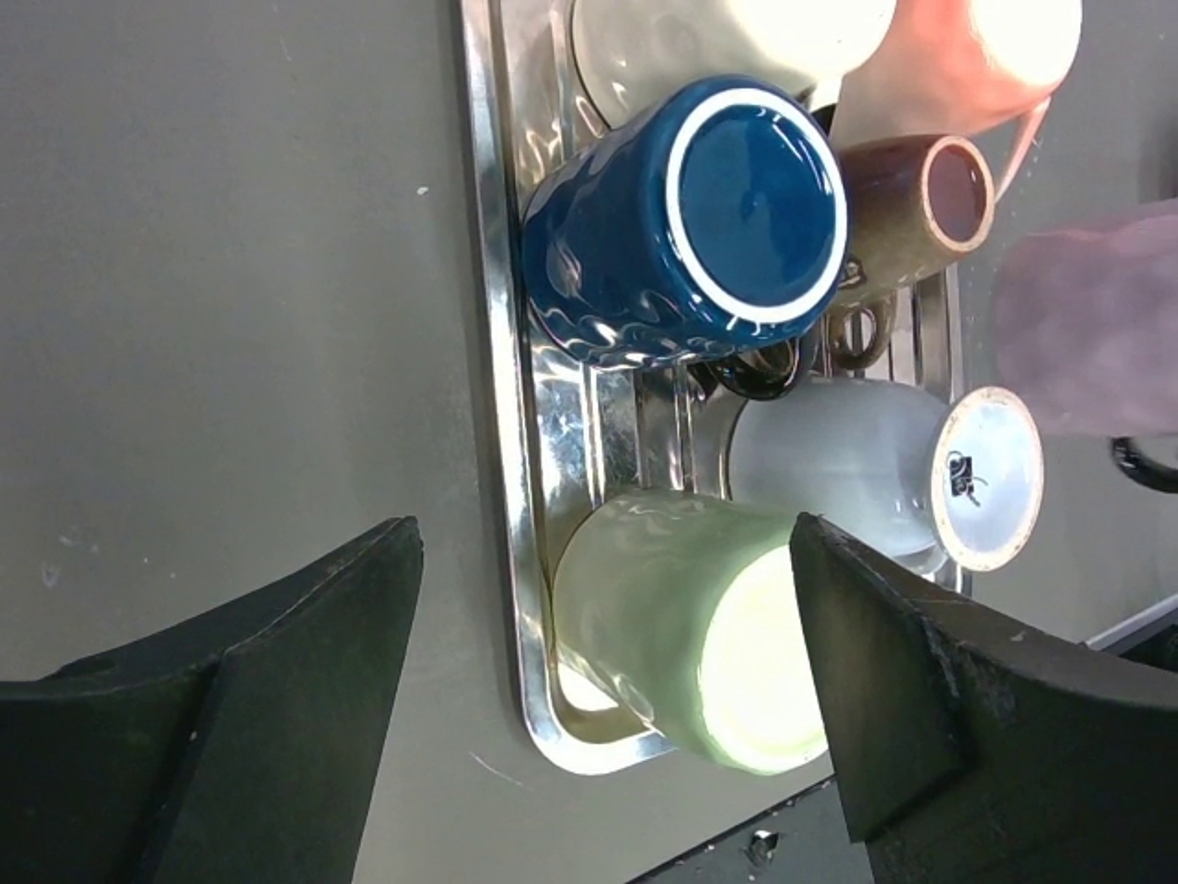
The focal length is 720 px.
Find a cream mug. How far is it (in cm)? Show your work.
Pixel: (635, 50)
Endpoints: (577, 63), (860, 63)
Apparent size = 860 − 577 = 283 px
True size ≈ 10.5 cm
Depth = focal length × true size ÷ apparent size = 720 × 10.5 ÷ 283 = 26.7 cm
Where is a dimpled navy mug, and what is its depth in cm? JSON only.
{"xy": [685, 240], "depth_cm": 20.4}
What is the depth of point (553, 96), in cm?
27.5
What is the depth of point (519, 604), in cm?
27.1
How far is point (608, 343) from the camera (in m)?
0.254
